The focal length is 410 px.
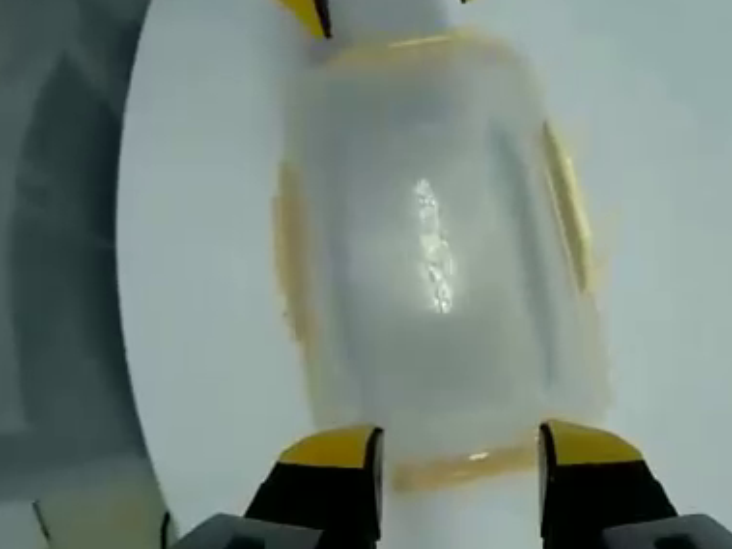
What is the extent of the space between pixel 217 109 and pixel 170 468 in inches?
9.41

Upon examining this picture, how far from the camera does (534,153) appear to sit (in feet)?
0.695

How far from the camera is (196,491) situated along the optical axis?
22.2 cm

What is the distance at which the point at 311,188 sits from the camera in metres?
0.232

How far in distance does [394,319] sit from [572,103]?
0.169 meters

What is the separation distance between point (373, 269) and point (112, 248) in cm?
26.2

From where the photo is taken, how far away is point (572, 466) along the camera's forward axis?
74mm

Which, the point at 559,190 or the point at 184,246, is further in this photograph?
the point at 184,246

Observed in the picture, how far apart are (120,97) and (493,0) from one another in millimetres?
328

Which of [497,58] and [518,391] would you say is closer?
[518,391]

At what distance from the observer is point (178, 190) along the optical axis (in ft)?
0.820

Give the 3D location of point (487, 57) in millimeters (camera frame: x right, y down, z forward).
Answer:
(73, -138, 225)

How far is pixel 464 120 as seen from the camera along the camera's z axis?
0.727 feet

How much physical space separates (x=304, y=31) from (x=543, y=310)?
242 millimetres

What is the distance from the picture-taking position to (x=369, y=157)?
229mm

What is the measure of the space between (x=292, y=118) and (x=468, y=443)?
0.704 feet

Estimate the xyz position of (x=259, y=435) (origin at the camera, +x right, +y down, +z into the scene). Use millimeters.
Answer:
(-64, 92, 219)

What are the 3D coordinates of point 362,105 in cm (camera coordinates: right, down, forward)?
(-0.5, -10.2, 23.4)

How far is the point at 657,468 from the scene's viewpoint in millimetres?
174

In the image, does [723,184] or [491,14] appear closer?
[723,184]

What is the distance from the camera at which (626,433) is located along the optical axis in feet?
0.596
